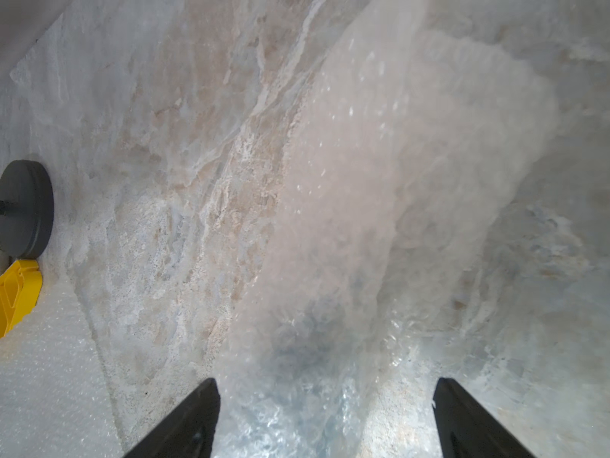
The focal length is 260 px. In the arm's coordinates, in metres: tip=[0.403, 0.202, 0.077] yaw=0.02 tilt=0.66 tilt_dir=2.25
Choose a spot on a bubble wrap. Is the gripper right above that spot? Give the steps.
Bubble wrap: pixel (42, 398)
Spot straight below the gripper: (373, 337)
Offset right in the picture ~ -0.416 m
Offset up in the picture ~ -0.125 m
Picture right, in the arm's axes = (cos(yaw), sin(yaw)) = (cos(0.02), sin(0.02)) = (1.000, 0.020)
Picture up, in the arm's axes = (-sin(yaw), cos(yaw)) = (-0.020, 1.000)
Move = offset right * picture right + offset up * picture up = -0.416 * (1.000, 0.020) + (-0.125) * (-0.020, 1.000) = (-0.413, -0.133) m
New position = tip + move = (0.403, 0.202) + (-0.413, -0.133) = (-0.010, 0.069) m
Distance to move = sqrt((-0.413)**2 + (-0.133)**2) = 0.434 m
Lined up (within 0.02 m)? 0.434 >= 0.02, so no
